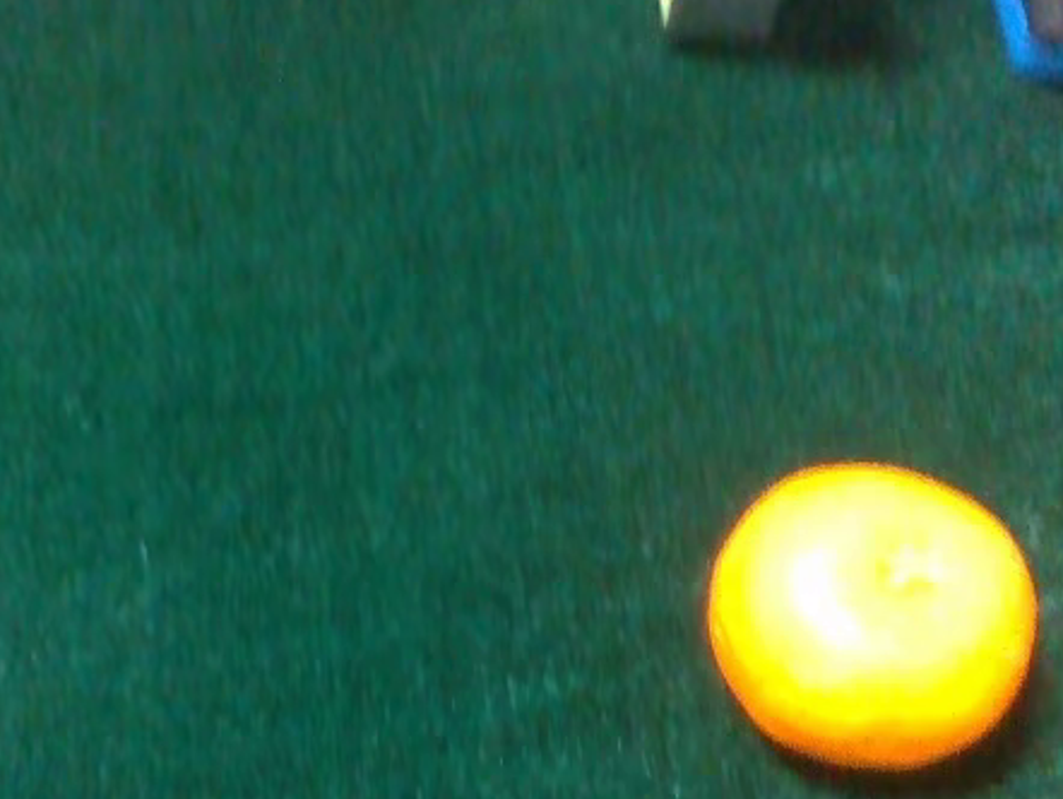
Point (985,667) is 5.1 centimeters above the table.
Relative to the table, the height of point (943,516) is 5.3 centimeters.
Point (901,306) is 0.0 centimeters above the table.
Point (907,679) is 5.1 centimeters above the table.
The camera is 36.7 centimeters above the table.
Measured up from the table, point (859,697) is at 4.7 centimeters.
